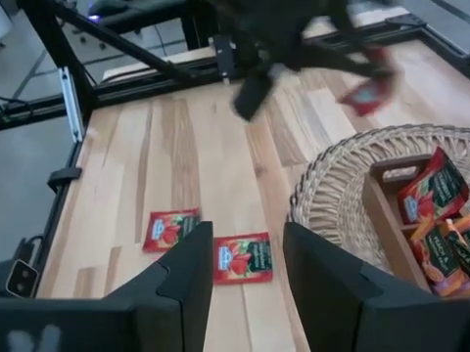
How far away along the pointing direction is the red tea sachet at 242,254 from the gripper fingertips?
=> 9.6 in
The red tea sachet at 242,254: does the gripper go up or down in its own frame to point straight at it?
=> down
